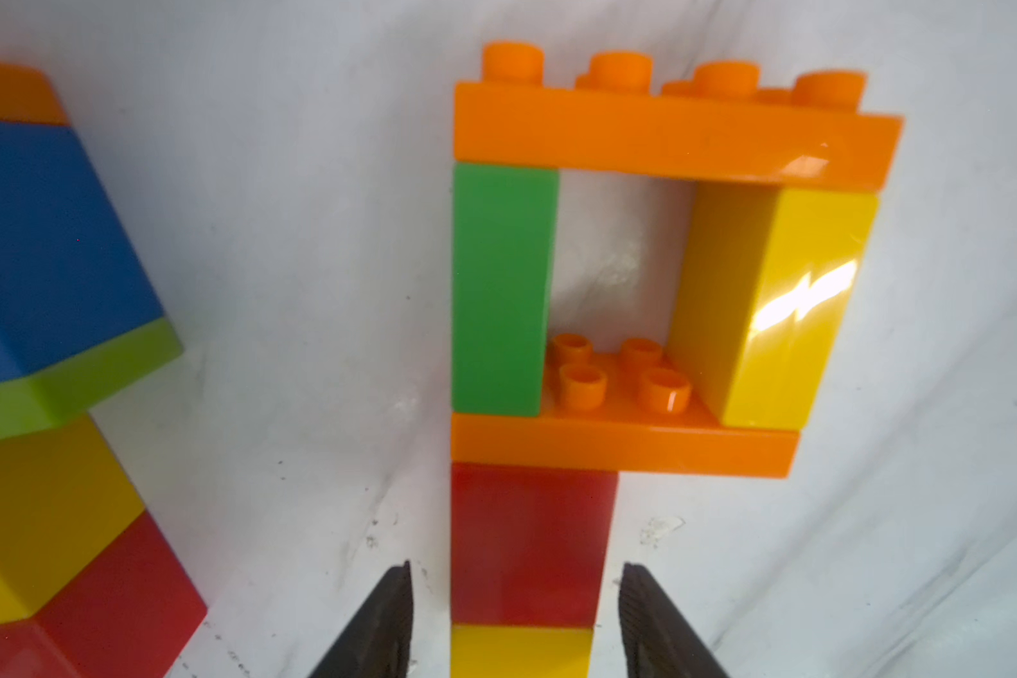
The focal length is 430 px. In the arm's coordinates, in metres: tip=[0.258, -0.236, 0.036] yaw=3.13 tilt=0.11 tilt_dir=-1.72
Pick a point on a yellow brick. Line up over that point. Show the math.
Yellow brick: pixel (518, 668)
Spot straight below the gripper: (519, 591)
Error right in the image ≈ 0.000 m
Error up in the image ≈ -0.020 m
Image right, in the arm's axes = (cos(yaw), sin(yaw)) = (cos(3.13), sin(3.13)) = (-1.000, 0.012)
Image up, in the arm's axes = (-sin(yaw), cos(yaw)) = (-0.012, -1.000)
Move = error right × image right + error up × image up = 0.000 × (-1.000, 0.012) + (-0.020) × (-0.012, -1.000) = (0.000, 0.020) m
Target = tip + move = (0.258, -0.236) + (0.000, 0.020) = (0.258, -0.216) m
Length of the move = √(0.000² + 0.020²) = 0.02000 m
Lined up to begin with (within 0.02 m)? 0.02000 ≥ 0.02, so no
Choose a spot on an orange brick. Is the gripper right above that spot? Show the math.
Orange brick: pixel (620, 435)
Spot straight below the gripper: (519, 591)
Error right in the image ≈ 0.019 m
Error up in the image ≈ 0.038 m
Image right, in the arm's axes = (cos(yaw), sin(yaw)) = (cos(3.13), sin(3.13)) = (-1.000, 0.012)
Image up, in the arm's axes = (-sin(yaw), cos(yaw)) = (-0.012, -1.000)
Move = error right × image right + error up × image up = 0.019 × (-1.000, 0.012) + 0.038 × (-0.012, -1.000) = (-0.019, -0.038) m
Target = tip + move = (0.258, -0.236) + (-0.019, -0.038) = (0.239, -0.274) m
Length of the move = √((-0.019)² + (-0.038)²) = 0.042 m
Lined up (within 0.02 m)? 0.042 ≥ 0.02, so no
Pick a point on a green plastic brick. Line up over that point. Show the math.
Green plastic brick: pixel (33, 403)
Spot straight below the gripper: (519, 591)
Error right in the image ≈ -0.085 m
Error up in the image ≈ 0.046 m
Image right, in the arm's axes = (cos(yaw), sin(yaw)) = (cos(3.13), sin(3.13)) = (-1.000, 0.012)
Image up, in the arm's axes = (-sin(yaw), cos(yaw)) = (-0.012, -1.000)
Move = error right × image right + error up × image up = -0.085 × (-1.000, 0.012) + 0.046 × (-0.012, -1.000) = (0.084, -0.047) m
Target = tip + move = (0.258, -0.236) + (0.084, -0.047) = (0.342, -0.283) m
Length of the move = √(0.084² + (-0.047)²) = 0.096 m
Lined up to begin with (within 0.02 m)? 0.096 ≥ 0.02, so no
